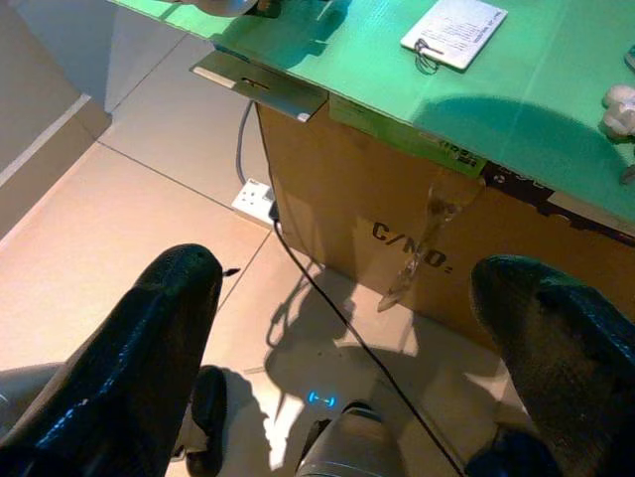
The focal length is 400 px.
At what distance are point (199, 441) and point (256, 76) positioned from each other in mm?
567

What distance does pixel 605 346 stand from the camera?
2.43 inches

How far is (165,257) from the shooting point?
86 millimetres

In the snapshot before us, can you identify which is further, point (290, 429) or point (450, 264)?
point (290, 429)

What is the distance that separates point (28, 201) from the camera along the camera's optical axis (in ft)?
2.916

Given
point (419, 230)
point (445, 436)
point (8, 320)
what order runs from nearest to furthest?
point (419, 230) → point (445, 436) → point (8, 320)

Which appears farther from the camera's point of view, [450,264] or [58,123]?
[58,123]

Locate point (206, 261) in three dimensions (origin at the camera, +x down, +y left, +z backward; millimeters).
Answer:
(6, 26, -92)

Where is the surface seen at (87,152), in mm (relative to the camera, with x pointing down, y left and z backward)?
(-193, 552, -946)

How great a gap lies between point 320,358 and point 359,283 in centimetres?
16.2

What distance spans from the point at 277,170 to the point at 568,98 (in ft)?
1.277

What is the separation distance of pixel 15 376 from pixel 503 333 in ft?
1.120

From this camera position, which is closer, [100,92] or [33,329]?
[33,329]

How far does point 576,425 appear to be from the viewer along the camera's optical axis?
0.068 meters

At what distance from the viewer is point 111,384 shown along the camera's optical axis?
0.057m

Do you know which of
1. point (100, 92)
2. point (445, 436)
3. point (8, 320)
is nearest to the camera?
point (445, 436)

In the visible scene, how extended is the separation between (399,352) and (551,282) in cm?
70.7

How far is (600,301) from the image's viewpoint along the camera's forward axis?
0.069 meters

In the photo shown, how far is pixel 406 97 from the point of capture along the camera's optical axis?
0.261 m

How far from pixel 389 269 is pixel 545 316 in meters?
0.599

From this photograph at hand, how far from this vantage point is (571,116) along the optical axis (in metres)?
0.257

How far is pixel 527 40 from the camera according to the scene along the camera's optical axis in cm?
29.0

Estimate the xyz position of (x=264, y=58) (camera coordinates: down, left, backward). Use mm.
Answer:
(-123, 38, -278)
